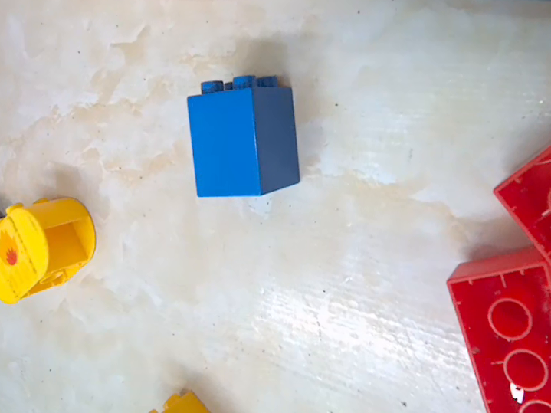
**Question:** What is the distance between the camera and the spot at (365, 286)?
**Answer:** 0.213 m

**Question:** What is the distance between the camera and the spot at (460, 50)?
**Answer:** 0.179 m

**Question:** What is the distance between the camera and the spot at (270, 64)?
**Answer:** 0.218 m

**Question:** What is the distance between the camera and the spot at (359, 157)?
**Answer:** 0.205 m

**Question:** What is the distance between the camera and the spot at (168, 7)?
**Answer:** 0.241 m

